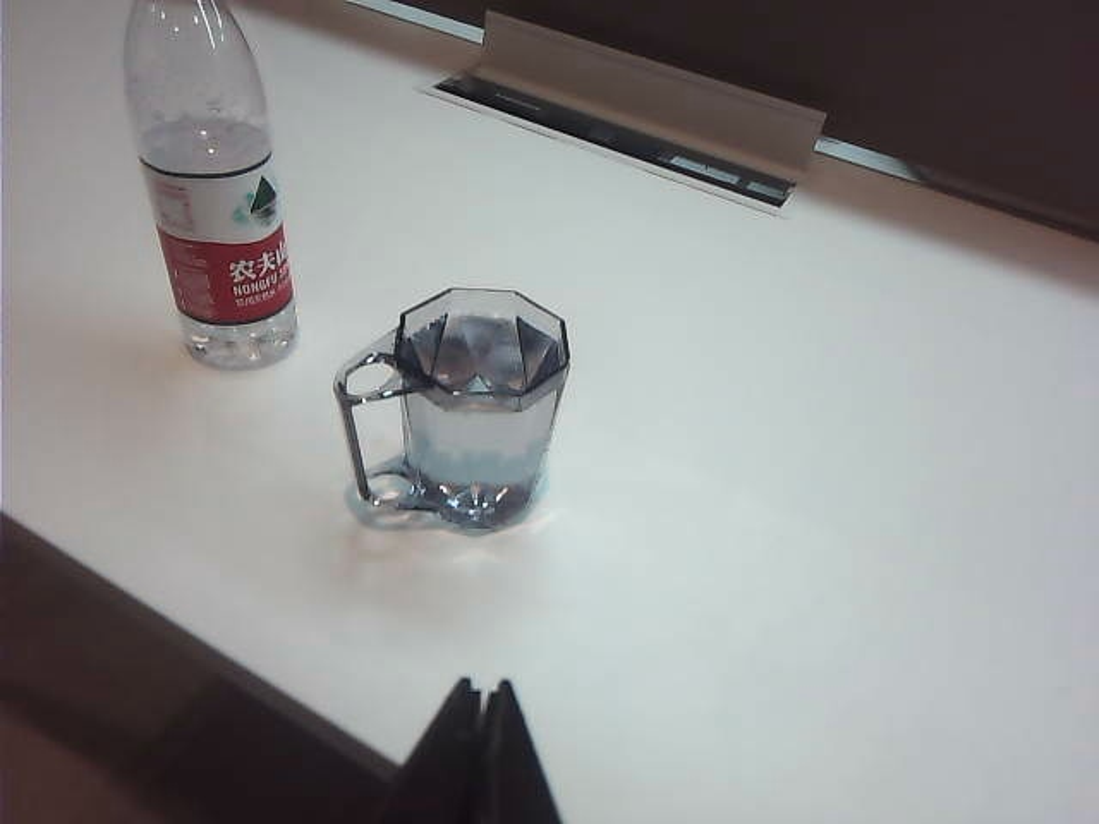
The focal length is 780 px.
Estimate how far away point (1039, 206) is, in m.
0.736
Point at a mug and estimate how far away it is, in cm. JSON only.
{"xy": [474, 356], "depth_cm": 39.1}
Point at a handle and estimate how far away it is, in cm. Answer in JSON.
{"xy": [375, 356], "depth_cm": 34.7}
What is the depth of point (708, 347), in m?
0.547
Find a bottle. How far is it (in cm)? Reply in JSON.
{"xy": [193, 76], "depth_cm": 35.0}
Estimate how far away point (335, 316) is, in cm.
52.3
